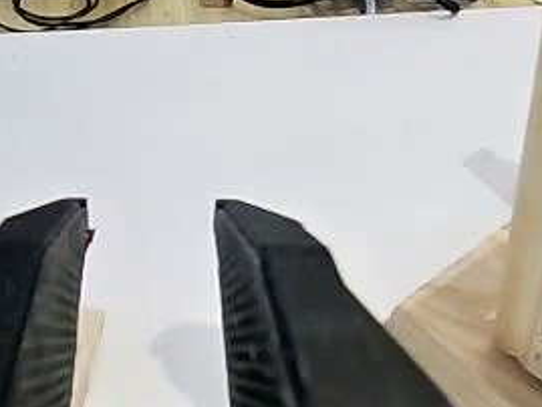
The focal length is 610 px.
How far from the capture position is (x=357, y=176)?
0.35 meters

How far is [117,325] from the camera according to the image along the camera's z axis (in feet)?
0.86

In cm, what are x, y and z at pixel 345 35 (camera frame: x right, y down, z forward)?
(5.2, -12.3, 46.3)

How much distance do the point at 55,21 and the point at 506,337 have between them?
0.38 m

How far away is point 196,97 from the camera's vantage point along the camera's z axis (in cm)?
39.3

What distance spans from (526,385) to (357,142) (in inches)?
6.80

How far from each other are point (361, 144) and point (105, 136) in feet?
0.50

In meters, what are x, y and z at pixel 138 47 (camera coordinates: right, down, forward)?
(-0.096, -0.113, 0.430)

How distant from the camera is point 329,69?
430 millimetres

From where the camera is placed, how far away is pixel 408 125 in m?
0.39

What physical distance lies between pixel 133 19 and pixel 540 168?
359mm

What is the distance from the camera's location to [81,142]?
349 millimetres

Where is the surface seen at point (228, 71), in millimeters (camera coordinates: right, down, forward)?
(-29, -90, 418)

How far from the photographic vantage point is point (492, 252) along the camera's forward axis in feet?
0.94

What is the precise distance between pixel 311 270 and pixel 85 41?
15.81 inches

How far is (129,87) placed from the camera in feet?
1.29

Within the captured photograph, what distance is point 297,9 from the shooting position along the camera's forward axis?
50.3cm
